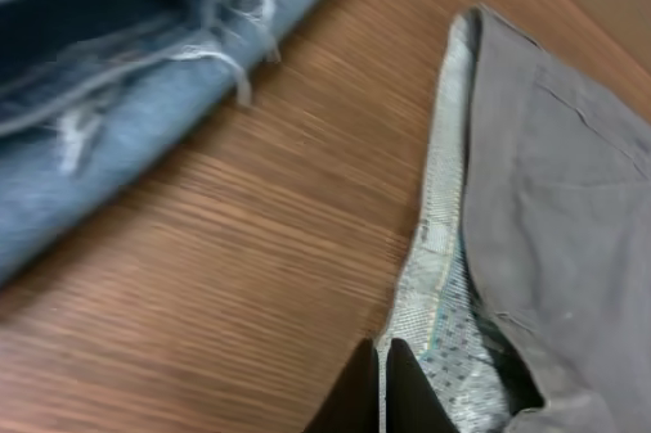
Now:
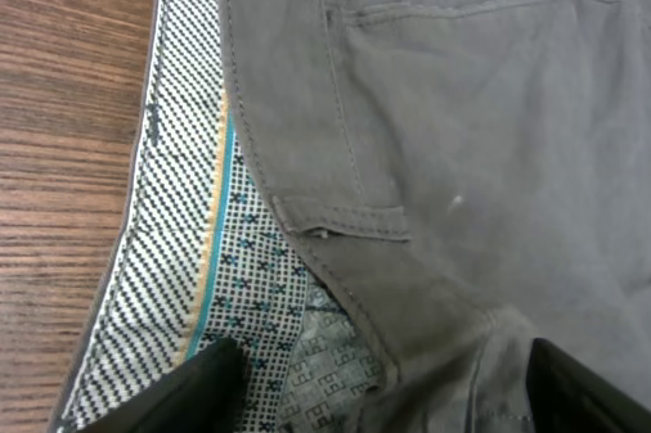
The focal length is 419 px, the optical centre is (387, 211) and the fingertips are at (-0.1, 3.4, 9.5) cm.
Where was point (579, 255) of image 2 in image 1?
[634, 373]
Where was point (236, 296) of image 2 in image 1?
[445, 339]
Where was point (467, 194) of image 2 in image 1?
[574, 313]
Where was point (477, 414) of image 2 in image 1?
out of view
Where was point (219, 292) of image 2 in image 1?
[438, 335]
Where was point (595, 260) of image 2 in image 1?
[647, 380]
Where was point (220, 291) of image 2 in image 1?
[438, 334]
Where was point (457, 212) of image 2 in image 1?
[566, 323]
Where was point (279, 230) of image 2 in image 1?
[470, 307]
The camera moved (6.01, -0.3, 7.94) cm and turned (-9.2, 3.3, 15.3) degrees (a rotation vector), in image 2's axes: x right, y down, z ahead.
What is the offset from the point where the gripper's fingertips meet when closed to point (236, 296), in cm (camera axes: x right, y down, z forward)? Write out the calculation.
In image 1: (445, 339)
Lens distortion: small
Corrected for the turn = (445, 339) rotated by (9.2, -3.3, -15.3) degrees = (441, 253)
Disparity in x = 441 - 236 = 205 px
Pixels from centre = 441 - 387 = 54 px
Depth = (focal length * move right - pixels from centre * move ahead) / disparity = (419 * 6.01 - 54 * 7.94) / 205 = (2518.19 - 428.76) / 205 = 2089.43 / 205 = 10.2 cm
Right of the camera = (x - centre x) * depth / focal length = (236 - 387) * 10.2 / 419 = -3.7 cm
Down from the camera = (y - centre y) * depth / focal length = (296 - 211) * 10.2 / 419 = 2.1 cm
From the fingertips = (right, down, depth) - fingertips = (-3.7, 2.1, 10.2) - (-0.1, 3.4, 9.5) = (-3.6, -1.3, 0.7) cm
Would the fingertips close on that exact spot? maybe
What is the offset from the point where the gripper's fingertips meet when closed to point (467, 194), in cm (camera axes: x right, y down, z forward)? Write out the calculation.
In image 1: (574, 313)
Lens distortion: small
Corrected for the turn = (574, 313) rotated by (9.2, -3.3, -15.3) degrees = (554, 196)
Disparity in x = 554 - 467 = 87 px
Pixels from centre = 554 - 387 = 167 px
Depth = (focal length * move right - pixels from centre * move ahead) / disparity = (419 * 6.01 - 167 * 7.94) / 87 = (2518.19 - 1325.98) / 87 = 1192.21 / 87 = 13.7 cm
Right of the camera = (x - centre x) * depth / focal length = (467 - 387) * 13.7 / 419 = 2.6 cm
Down from the camera = (y - centre y) * depth / focal length = (194 - 211) * 13.7 / 419 = -0.6 cm
From the fingertips = (right, down, depth) - fingertips = (2.6, -0.6, 13.7) - (-0.1, 3.4, 9.5) = (2.7, -4.0, 4.2) cm
Would the fingertips close on that exact spot? no
